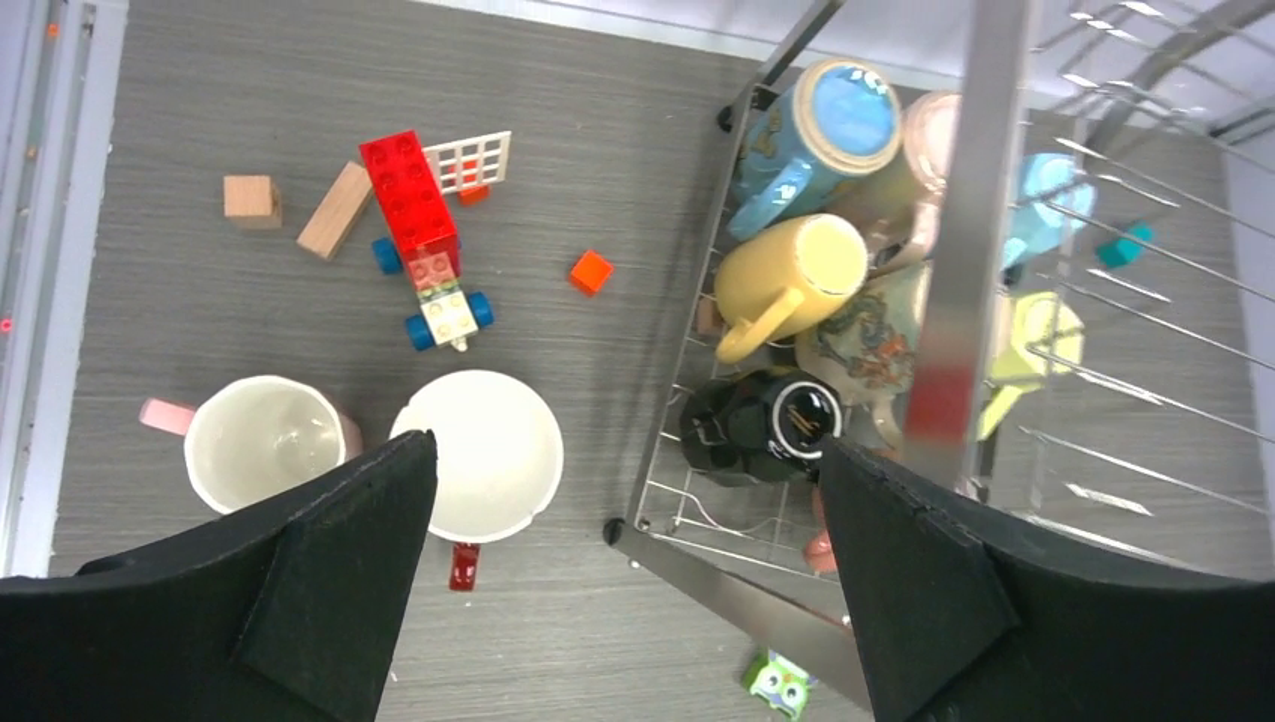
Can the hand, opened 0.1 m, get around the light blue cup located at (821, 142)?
yes
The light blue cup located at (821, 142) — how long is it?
about 0.133 m
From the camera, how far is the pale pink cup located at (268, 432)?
about 0.436 m
